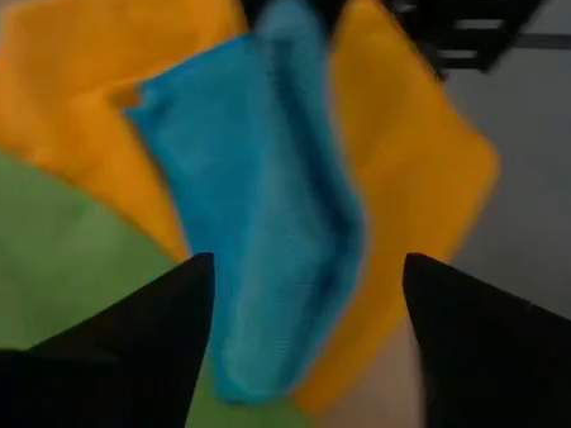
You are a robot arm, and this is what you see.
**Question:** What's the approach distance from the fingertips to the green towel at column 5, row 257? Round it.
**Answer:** 8 cm

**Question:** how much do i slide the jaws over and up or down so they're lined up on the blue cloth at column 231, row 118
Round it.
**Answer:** 4 cm left, 2 cm up

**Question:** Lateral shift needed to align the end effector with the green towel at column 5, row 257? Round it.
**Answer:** 14 cm left

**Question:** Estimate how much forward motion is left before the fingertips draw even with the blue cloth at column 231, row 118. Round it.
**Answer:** 15 cm

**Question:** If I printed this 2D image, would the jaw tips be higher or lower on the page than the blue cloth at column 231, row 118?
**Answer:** lower

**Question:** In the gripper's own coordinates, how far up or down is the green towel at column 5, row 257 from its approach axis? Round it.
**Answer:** 4 cm down

